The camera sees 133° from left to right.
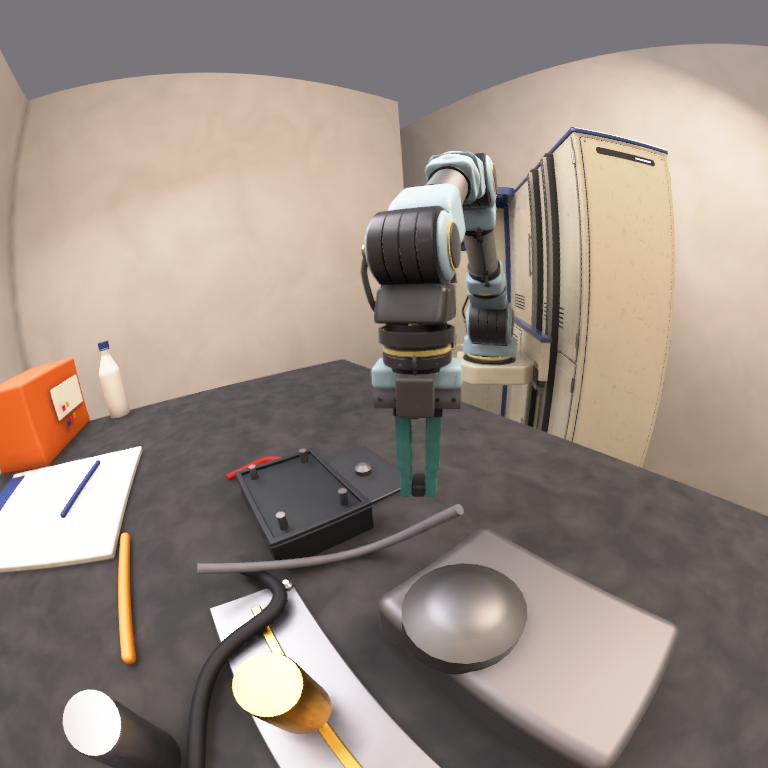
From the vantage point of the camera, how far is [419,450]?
0.529 meters

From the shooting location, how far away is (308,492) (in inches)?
14.83

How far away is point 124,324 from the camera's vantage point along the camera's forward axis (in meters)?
1.340

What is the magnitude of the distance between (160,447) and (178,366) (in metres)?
1.241

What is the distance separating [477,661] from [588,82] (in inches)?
94.01

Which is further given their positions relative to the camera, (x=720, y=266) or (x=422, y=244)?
(x=720, y=266)

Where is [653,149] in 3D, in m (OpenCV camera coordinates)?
(0.591, -0.515, 0.423)

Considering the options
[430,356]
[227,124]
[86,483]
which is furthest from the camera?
[227,124]

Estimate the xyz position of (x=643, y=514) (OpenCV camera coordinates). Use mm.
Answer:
(331, 167, 309)

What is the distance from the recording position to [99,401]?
4.346 feet

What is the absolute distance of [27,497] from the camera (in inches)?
12.55

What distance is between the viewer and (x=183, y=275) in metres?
1.474

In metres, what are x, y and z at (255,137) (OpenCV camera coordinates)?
(-0.747, -1.433, 1.455)

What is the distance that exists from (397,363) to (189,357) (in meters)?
1.705

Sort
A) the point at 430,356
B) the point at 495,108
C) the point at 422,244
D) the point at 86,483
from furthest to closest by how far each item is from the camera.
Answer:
the point at 495,108, the point at 86,483, the point at 430,356, the point at 422,244

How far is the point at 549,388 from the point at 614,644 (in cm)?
71.9

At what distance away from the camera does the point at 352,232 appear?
1.989 metres

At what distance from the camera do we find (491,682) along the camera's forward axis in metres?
0.133

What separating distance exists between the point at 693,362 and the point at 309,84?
2.773 meters

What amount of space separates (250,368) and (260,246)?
2.323ft

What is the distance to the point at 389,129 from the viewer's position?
1914mm

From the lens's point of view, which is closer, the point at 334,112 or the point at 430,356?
the point at 430,356

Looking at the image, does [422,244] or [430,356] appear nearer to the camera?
[422,244]
